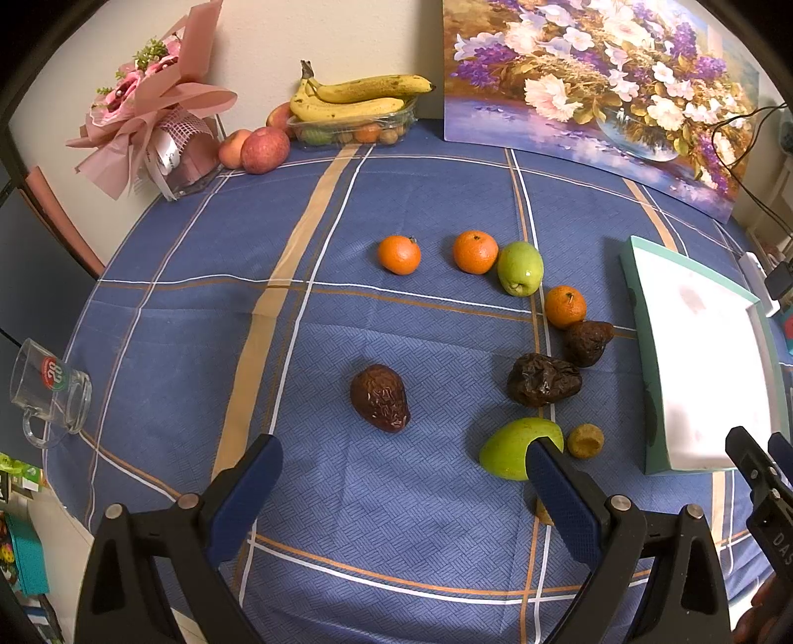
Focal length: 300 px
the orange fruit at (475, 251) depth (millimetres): 228
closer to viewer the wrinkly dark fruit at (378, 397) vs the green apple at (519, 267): wrinkly dark fruit
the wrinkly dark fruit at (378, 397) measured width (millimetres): 33
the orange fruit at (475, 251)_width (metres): 0.04
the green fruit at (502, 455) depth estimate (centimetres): 16
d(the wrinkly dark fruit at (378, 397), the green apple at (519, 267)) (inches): 6
